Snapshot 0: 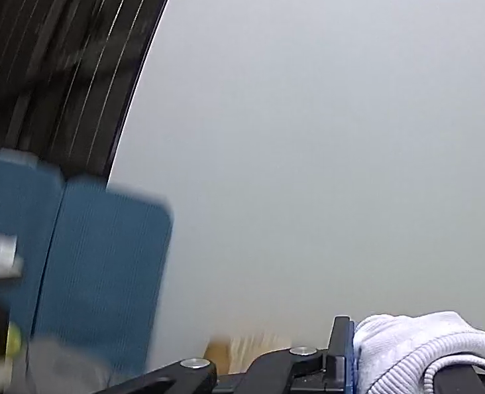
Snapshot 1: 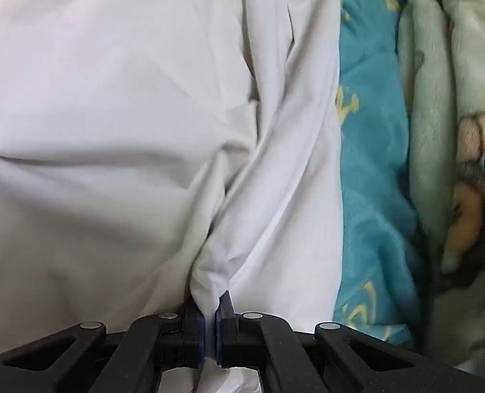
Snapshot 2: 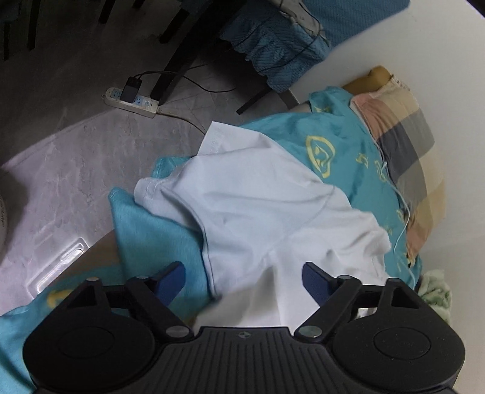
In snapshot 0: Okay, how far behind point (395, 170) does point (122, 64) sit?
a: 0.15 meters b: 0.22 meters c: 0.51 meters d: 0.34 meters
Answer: b
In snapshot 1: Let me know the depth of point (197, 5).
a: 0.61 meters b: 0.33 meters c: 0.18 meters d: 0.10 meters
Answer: c
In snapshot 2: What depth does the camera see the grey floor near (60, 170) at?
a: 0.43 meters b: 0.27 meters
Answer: a
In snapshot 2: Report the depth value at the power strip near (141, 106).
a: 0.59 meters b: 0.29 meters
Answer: a
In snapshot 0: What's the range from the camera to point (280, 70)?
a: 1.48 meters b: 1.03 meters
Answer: a
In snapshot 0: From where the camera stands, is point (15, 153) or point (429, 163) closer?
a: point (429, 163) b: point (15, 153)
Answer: a
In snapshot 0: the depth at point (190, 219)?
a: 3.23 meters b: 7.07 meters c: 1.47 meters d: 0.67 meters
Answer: c
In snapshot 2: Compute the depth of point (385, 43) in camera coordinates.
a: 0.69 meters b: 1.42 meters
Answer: a
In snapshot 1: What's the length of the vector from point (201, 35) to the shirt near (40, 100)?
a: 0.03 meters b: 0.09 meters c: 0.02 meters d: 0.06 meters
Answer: b
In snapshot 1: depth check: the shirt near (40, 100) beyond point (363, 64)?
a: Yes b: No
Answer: b
